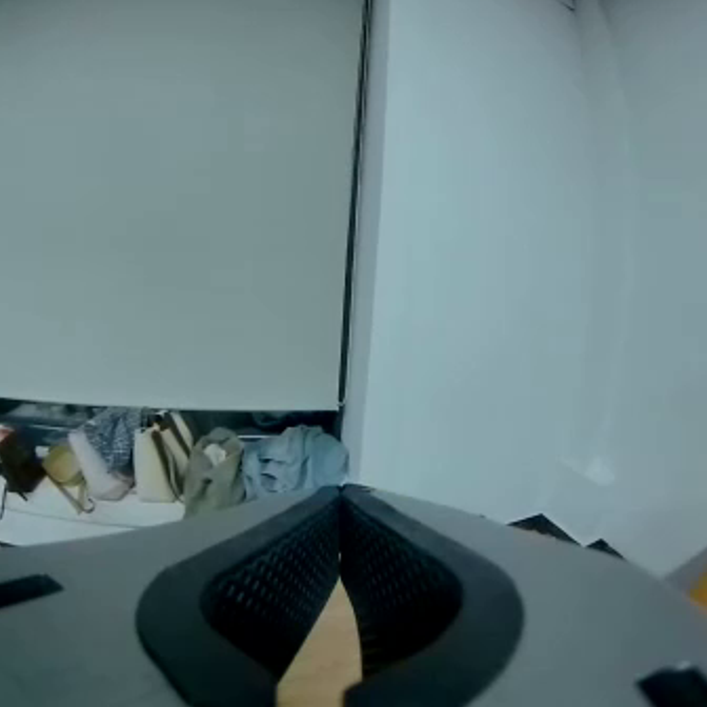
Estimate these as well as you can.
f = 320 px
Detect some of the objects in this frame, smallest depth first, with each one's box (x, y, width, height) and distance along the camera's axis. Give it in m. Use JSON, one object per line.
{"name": "blue cloth", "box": [82, 408, 59, 65], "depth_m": 0.806}
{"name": "grey-green bag", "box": [181, 429, 65, 89], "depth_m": 0.828}
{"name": "cream handbag", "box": [133, 412, 61, 91], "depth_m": 0.859}
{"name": "blue cloth", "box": [242, 427, 105, 72], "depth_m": 1.047}

